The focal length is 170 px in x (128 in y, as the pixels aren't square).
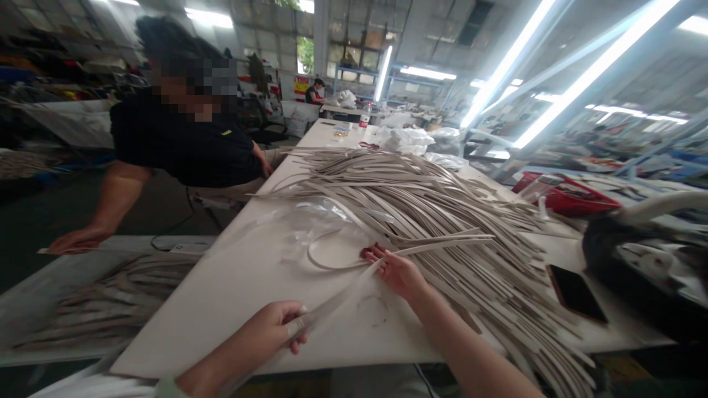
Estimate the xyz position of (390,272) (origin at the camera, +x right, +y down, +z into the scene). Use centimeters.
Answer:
(7.7, 21.2, 39.2)

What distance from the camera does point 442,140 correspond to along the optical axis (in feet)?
4.075

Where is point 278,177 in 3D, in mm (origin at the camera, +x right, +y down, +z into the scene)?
(-320, -130, 719)

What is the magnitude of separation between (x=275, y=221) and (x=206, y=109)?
53.9 cm

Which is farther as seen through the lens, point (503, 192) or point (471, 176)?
point (471, 176)

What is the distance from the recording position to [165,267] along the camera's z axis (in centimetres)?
67.5

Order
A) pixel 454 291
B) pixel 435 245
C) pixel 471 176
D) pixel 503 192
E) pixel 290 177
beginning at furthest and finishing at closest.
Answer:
pixel 471 176 > pixel 503 192 > pixel 290 177 > pixel 435 245 > pixel 454 291

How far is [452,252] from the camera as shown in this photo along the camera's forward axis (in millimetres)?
451

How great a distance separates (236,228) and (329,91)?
8.441 metres

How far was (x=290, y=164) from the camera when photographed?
2.832ft

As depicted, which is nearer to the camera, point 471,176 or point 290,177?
point 290,177

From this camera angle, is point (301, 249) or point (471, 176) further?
point (471, 176)

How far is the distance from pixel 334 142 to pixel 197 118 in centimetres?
83.1

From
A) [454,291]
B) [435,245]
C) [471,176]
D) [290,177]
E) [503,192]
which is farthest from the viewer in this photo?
[471,176]

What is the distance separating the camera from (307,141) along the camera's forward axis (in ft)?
3.901

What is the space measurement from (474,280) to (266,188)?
0.710m

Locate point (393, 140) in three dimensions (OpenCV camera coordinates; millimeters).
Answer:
(227, -488, 1041)

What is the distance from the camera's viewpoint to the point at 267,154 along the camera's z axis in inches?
43.25

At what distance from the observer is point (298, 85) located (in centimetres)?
618.0

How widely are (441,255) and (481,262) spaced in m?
0.102

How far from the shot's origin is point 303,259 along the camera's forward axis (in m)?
0.404

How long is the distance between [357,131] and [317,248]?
5.513ft

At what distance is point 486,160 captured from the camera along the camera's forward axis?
1.592 m
